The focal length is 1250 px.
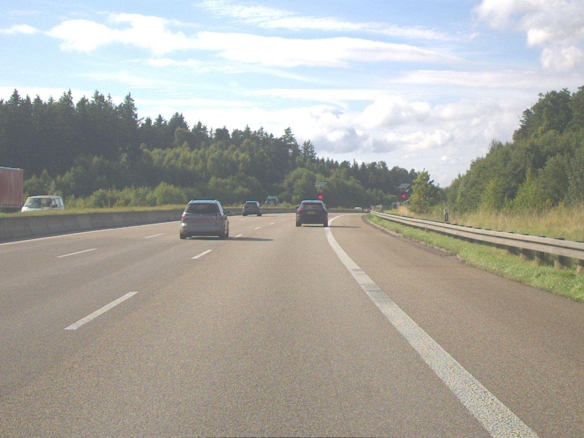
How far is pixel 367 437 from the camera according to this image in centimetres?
795

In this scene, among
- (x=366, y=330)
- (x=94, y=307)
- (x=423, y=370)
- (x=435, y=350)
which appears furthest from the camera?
(x=94, y=307)

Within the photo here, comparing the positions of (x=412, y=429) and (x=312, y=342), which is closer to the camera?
(x=412, y=429)

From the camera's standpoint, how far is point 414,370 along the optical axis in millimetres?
11164

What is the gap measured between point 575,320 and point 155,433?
892 cm

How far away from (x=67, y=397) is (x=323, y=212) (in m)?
65.1

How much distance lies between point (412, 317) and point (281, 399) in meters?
6.90

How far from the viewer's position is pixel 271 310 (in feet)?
56.1

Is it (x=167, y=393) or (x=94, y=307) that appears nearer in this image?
(x=167, y=393)

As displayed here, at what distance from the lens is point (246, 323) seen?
1515 cm

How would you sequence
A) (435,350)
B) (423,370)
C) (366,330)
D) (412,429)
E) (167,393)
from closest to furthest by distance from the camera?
(412,429) → (167,393) → (423,370) → (435,350) → (366,330)

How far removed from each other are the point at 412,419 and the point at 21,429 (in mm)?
2646

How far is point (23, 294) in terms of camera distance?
19349 mm

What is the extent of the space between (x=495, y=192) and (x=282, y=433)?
229 ft

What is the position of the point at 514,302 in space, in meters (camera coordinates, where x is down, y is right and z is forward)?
(1.24, 3.32, 18.68)

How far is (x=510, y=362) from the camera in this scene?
11.7 metres

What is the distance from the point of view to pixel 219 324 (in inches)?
597

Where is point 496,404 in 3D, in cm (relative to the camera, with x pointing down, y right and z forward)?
(136, 151, 928)

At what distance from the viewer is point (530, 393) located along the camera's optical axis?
32.5ft

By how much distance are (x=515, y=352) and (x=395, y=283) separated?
9982 millimetres

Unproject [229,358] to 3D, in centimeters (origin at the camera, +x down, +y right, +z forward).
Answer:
(132, -60, 1192)

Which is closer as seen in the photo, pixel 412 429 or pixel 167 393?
pixel 412 429

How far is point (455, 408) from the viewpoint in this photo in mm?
9128
